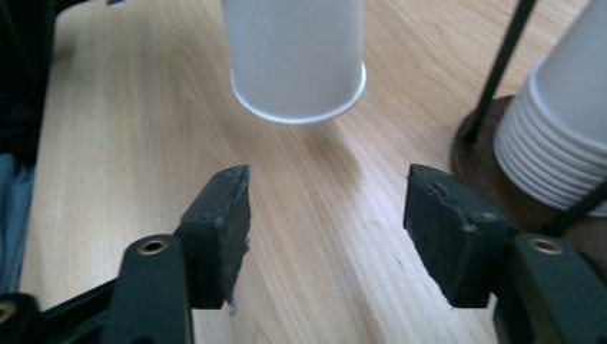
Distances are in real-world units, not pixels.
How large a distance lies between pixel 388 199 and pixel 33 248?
0.227 meters

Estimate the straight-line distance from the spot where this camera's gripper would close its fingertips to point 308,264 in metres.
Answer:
0.072

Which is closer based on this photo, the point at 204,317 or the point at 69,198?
the point at 204,317

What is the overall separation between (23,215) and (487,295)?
280 mm

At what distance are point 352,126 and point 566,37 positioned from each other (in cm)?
12.1

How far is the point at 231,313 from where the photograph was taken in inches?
6.31

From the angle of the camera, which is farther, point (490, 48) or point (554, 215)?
point (490, 48)

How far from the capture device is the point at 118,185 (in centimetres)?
21.8

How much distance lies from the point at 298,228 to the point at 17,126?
33.0 centimetres

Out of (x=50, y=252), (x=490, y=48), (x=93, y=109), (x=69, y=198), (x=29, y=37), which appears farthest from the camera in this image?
(x=29, y=37)

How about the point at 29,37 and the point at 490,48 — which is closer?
the point at 490,48

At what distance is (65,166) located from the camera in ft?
0.774

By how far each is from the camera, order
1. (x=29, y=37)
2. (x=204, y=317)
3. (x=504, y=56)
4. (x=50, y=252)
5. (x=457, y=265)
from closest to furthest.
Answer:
(x=457, y=265), (x=504, y=56), (x=204, y=317), (x=50, y=252), (x=29, y=37)

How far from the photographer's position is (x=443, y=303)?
0.493ft

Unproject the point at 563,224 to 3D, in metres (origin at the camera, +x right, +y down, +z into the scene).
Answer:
(0.120, 0.024, 0.142)

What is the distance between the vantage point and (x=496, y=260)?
0.068 metres

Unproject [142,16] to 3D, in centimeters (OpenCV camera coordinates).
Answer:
(-18.3, -17.7, 35.3)

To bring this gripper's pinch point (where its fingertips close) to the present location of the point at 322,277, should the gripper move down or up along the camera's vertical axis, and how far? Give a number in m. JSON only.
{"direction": "down", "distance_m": 0.049}

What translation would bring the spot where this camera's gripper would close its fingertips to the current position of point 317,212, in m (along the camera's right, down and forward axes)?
(0.000, 0.018, 0.074)

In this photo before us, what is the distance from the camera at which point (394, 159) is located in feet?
0.658

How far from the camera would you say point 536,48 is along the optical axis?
243 millimetres

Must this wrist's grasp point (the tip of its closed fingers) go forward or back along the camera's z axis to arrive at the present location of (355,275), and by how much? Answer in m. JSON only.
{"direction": "forward", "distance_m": 0.051}

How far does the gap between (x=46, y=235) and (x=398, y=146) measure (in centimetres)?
23.9

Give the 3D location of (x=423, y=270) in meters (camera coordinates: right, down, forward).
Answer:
(0.062, 0.051, 0.160)

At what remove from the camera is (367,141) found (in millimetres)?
212

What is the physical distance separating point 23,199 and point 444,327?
11.28 inches

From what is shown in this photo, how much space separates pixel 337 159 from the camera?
206 millimetres
